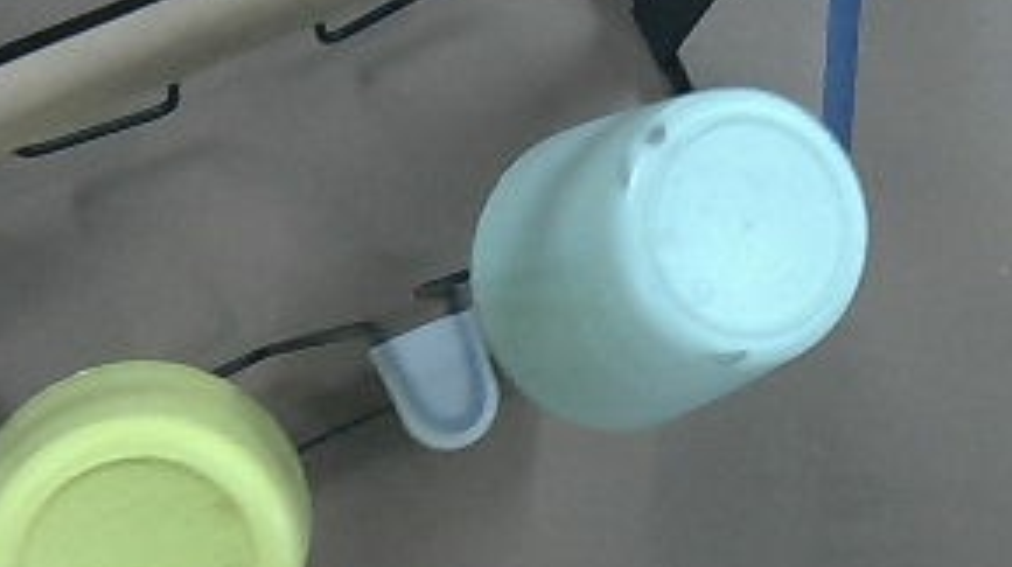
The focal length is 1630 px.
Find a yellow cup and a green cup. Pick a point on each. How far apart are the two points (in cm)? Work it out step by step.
Yellow cup: at (138, 537), depth ≈ 29.6 cm
Green cup: at (670, 260), depth ≈ 33.4 cm
Offset across the image ≈ 11.1 cm
Depth offset = 33.4 - 29.6 = 3.8 cm
Straight-line distance = √(offset across the image² + depth offset²) = √(11.1² + 3.8²) = 11.7 cm
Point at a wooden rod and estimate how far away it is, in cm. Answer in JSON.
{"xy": [232, 8], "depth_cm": 29.2}
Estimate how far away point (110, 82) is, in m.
0.288
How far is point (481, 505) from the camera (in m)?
0.471
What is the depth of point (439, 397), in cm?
31.6
